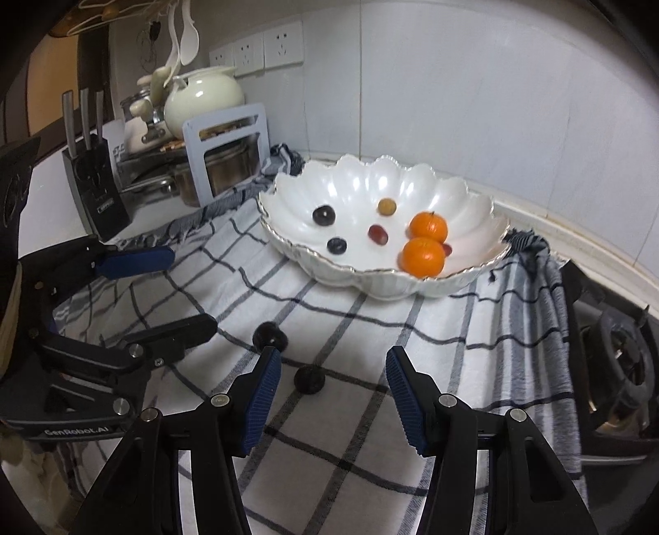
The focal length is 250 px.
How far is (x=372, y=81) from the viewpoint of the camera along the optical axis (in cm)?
30.6

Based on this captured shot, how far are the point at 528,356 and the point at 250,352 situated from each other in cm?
24.7

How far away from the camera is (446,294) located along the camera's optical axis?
0.697ft

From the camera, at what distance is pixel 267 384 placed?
0.096 metres

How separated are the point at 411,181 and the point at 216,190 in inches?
12.88

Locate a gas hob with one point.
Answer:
(618, 362)

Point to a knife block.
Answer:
(93, 181)

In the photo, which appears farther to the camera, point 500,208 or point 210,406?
point 500,208

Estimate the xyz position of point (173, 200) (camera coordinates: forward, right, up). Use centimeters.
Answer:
(47.0, -36.1, 18.6)

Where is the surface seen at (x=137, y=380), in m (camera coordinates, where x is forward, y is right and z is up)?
(0.078, -0.084, -0.041)

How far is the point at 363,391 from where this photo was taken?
0.174 metres

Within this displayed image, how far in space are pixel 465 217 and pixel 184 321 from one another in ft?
1.099

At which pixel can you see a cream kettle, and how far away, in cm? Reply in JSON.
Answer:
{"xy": [204, 97], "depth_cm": 29.9}

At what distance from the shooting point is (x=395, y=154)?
1.239ft

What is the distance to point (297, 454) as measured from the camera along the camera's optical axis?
5.49 inches

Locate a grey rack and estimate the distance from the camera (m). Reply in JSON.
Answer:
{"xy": [227, 152], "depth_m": 0.375}

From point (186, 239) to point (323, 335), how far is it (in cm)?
26.1

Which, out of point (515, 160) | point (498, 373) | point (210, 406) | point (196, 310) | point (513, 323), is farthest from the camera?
point (515, 160)

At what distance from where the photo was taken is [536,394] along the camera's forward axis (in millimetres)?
138

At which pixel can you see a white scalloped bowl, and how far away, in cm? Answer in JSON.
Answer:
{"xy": [453, 198], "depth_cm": 32.1}

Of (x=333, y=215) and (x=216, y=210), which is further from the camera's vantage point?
(x=216, y=210)

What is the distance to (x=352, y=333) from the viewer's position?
0.700ft
